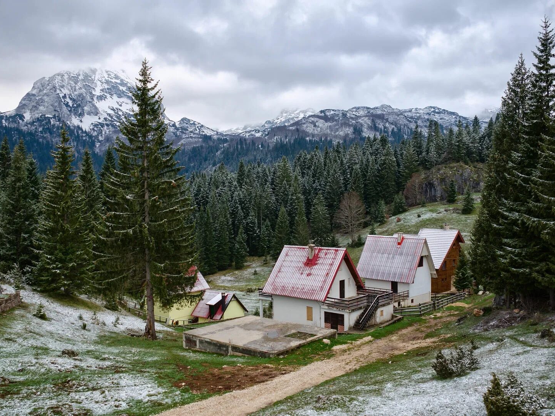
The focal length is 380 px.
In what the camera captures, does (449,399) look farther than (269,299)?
No

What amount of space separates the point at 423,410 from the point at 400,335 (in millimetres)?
18881

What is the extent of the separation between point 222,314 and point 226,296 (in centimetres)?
264

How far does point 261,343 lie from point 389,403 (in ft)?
45.3

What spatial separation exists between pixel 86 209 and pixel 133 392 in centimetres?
3633

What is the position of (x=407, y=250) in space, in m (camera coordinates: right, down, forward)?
(14.28, 4.71, 42.11)

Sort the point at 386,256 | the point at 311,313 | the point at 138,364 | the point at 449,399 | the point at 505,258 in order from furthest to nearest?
the point at 386,256, the point at 311,313, the point at 505,258, the point at 138,364, the point at 449,399

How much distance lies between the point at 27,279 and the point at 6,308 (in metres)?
13.0

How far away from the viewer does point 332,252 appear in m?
35.2

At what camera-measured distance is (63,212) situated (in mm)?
34093

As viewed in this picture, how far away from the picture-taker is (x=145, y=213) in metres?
25.8

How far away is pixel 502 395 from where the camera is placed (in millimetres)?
9060

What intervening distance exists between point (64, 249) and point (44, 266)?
2.05 metres

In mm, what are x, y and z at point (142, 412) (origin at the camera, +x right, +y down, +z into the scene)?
(-4637, 7033, 13126)

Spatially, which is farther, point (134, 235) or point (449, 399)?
point (134, 235)

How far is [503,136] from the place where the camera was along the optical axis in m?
26.3

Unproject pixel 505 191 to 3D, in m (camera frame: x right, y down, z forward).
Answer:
(14.88, -1.09, 25.16)

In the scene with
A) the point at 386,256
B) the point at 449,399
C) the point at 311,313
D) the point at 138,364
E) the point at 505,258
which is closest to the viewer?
the point at 449,399

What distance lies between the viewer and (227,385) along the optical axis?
1710cm

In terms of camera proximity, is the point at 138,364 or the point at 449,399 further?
the point at 138,364

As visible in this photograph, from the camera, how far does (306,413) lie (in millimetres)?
12244

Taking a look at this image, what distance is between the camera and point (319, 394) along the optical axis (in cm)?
1457

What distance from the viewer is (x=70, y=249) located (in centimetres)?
3373
